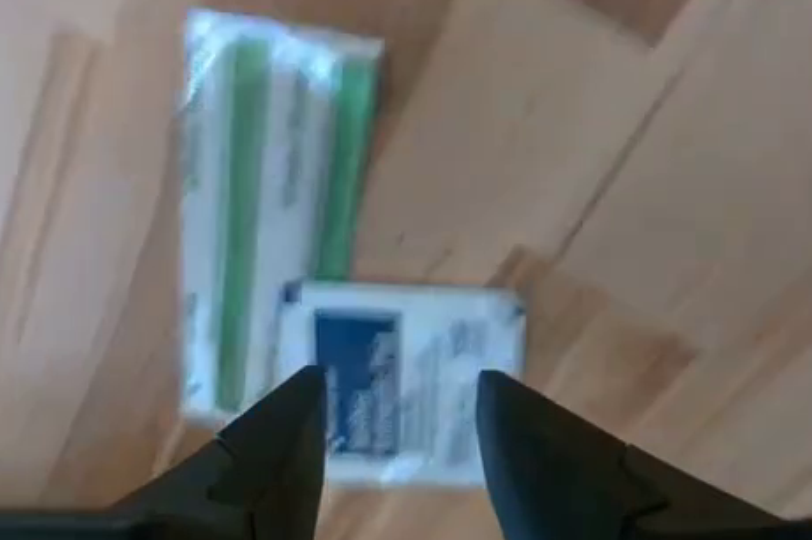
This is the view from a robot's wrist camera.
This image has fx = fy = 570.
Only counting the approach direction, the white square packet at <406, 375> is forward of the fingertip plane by 16 mm.
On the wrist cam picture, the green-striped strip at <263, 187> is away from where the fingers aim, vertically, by 37 mm up.
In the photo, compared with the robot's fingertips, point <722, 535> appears lower.
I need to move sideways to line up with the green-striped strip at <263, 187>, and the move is 30 mm to the left.
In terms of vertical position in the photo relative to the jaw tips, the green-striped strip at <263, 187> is further up.
